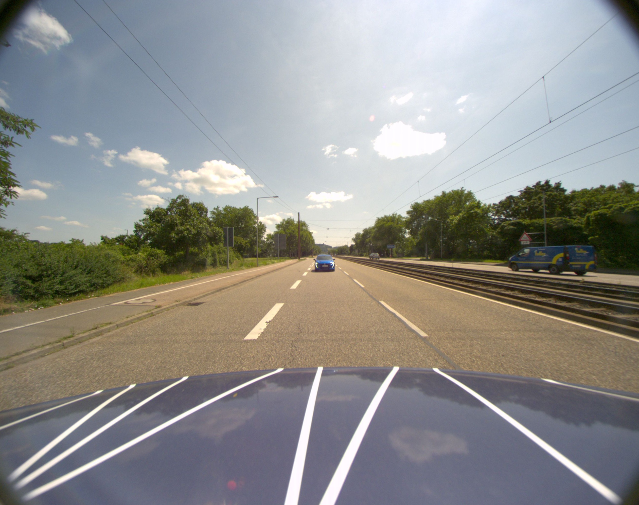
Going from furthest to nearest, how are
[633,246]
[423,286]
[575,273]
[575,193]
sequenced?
[575,193] → [633,246] → [575,273] → [423,286]

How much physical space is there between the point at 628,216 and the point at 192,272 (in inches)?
1303

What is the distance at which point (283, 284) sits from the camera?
12426 millimetres

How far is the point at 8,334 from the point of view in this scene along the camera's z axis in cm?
460

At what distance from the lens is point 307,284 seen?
12268 mm

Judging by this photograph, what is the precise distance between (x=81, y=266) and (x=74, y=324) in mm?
3689

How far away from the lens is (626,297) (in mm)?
7951

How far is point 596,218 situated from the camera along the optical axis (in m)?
18.7

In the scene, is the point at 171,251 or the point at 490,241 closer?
the point at 171,251

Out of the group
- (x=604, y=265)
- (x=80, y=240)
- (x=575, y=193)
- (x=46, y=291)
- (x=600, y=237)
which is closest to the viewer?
(x=46, y=291)

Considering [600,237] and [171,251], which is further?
[600,237]

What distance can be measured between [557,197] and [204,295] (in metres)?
45.4

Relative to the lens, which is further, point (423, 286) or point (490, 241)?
point (490, 241)

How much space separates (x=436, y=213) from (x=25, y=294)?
64.5 m

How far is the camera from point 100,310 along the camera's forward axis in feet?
21.4

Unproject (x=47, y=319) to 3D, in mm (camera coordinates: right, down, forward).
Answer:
(-6810, 1607, 5597)

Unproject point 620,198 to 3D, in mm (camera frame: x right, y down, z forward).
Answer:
(39470, -7476, 29573)

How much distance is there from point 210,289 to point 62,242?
281ft

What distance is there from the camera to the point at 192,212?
15516 mm

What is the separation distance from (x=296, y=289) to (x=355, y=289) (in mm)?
2687

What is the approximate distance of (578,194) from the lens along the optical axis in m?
34.0

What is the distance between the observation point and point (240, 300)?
27.5 feet

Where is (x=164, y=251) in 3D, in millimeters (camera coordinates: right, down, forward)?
(-10486, -233, 15086)
